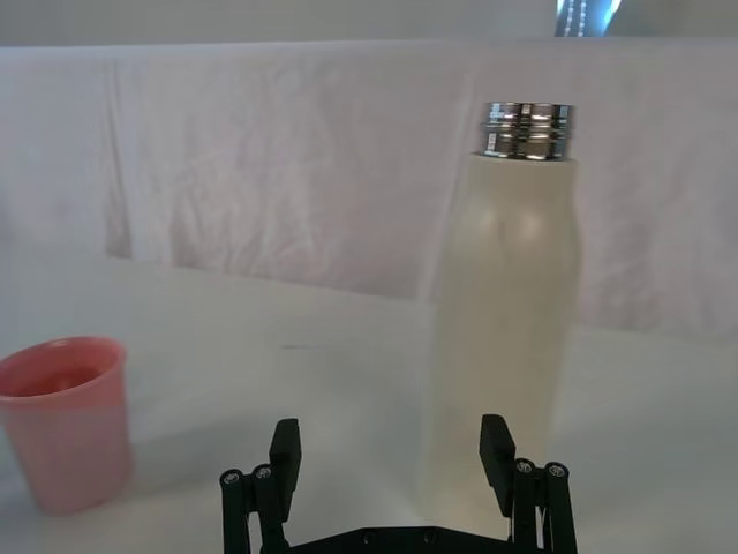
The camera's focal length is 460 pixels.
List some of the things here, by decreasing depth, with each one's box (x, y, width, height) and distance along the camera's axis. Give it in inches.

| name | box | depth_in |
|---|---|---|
| pink plastic cup | [0, 337, 133, 178] | 9.2 |
| cream bottle | [420, 103, 160, 433] | 7.6 |

